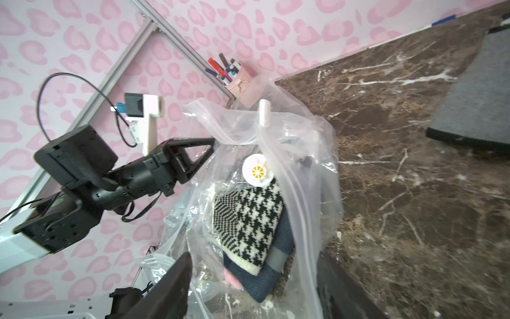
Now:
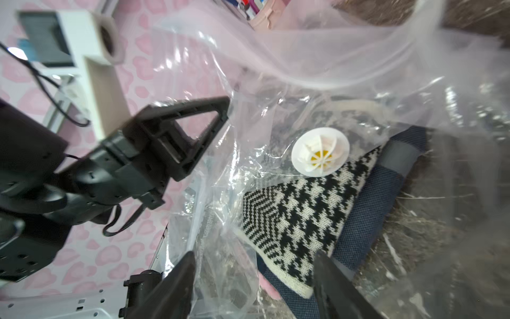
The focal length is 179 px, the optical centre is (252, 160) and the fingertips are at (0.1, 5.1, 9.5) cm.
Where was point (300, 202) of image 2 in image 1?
[251, 208]
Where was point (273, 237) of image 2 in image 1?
[233, 234]
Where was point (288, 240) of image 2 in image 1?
[243, 235]
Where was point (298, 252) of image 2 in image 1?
[248, 242]
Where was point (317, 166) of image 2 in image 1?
[256, 176]
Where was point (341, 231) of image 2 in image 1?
[275, 225]
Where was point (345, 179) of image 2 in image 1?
[276, 190]
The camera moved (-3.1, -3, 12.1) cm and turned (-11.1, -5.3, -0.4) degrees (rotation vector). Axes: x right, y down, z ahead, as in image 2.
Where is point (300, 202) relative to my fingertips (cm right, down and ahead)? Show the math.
Same point in image 1: (251, 208)
Lens distortion: small
Corrected for the turn = (251, 208) rotated by (11.1, 5.3, 0.4) degrees = (267, 172)
Parallax in x = 267 - 300 = -33 px
Pixels from centre = 267 - 252 = 15 px
Depth = (focal length * move right - pixels from centre * move ahead) / parallax = (179 * (-3.1) - 15 * 12.1) / (-33) = (-554.9 - 181.5) / (-33) = -736.4 / (-33) = 22.3 cm
Right of the camera ~ 6.0 cm
Down from the camera ~ 4.9 cm
From the fingertips = (right, down, depth) - fingertips = (6.0, 4.9, 22.3) - (0.1, 5.1, 9.5) = (5.9, -0.2, 12.8) cm
Between the fingers? no
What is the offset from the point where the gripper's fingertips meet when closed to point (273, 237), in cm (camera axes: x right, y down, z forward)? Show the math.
Same point in image 1: (233, 234)
Lens distortion: small
Corrected for the turn = (233, 234) rotated by (11.1, 5.3, 0.4) degrees = (250, 196)
Parallax in y = 196 - 237 = -41 px
Pixels from centre = 196 - 160 = 36 px
Depth = (focal length * move down - pixels from centre * move ahead) / parallax = (179 * (-3) - 36 * 12.1) / (-41) = (-537 - 435.6) / (-41) = -972.6 / (-41) = 23.7 cm
Right of the camera ~ 2.8 cm
Down from the camera ~ 9.6 cm
From the fingertips = (right, down, depth) - fingertips = (2.8, 9.6, 23.7) - (0.1, 5.1, 9.5) = (2.7, 4.5, 14.2) cm
Between the fingers? no
